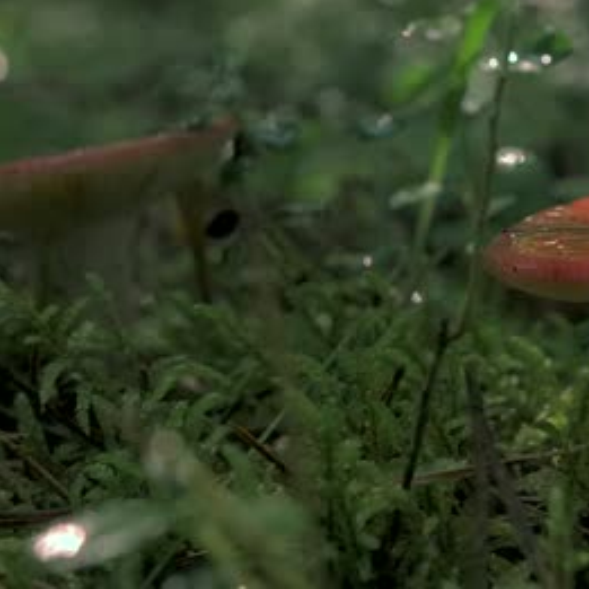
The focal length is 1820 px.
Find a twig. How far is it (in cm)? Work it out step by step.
Position in the image: (425, 407)
Edge pixels: (405, 488), (445, 321)
Apparent size = √((445 − 405)² + (488 − 321)²) = 172 px
True size ≈ 2.9 cm
Distance from the camera = focal length × true size ÷ apparent size = 1820 × 2.9 ÷ 172 = 30.7 cm
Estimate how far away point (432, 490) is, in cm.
31.7
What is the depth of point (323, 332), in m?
0.41
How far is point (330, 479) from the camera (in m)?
0.30
